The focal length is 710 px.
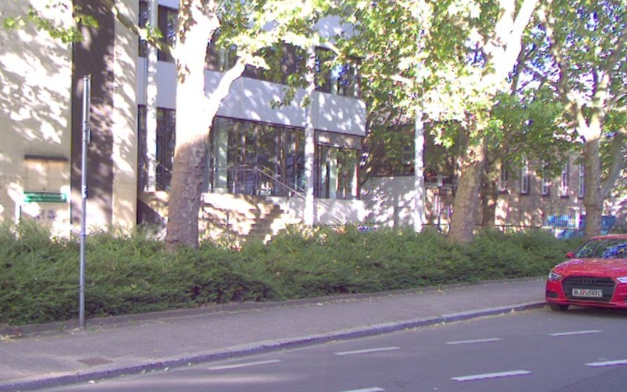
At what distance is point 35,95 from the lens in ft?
55.6

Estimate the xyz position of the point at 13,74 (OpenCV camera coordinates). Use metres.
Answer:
(-7.36, -2.92, 16.51)

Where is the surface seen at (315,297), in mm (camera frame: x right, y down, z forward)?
(14, 1722, 12696)

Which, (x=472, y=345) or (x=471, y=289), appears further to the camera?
(x=471, y=289)

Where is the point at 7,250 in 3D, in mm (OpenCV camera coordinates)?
(-3878, 669, 8469)

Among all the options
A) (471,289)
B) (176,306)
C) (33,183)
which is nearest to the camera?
(176,306)

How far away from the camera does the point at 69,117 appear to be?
17.6m

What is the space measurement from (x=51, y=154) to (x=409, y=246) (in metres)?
8.95

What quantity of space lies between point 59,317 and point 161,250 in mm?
2458

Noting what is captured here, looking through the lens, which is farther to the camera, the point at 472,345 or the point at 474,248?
the point at 474,248

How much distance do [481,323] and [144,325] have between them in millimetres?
5476

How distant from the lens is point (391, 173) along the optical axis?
45.8m

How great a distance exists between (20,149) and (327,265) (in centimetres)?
847

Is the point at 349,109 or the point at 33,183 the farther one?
the point at 349,109

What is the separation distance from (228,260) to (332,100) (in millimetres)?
23340

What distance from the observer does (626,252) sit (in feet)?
46.4

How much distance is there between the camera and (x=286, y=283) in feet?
41.4

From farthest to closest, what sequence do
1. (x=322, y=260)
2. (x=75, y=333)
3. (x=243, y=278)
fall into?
1. (x=322, y=260)
2. (x=243, y=278)
3. (x=75, y=333)

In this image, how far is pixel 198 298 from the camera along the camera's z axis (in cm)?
1086

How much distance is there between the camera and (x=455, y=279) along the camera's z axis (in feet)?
54.2

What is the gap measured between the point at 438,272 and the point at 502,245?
3.35 m

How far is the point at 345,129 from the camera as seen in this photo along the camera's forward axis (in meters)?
34.9

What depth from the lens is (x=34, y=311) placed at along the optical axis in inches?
336
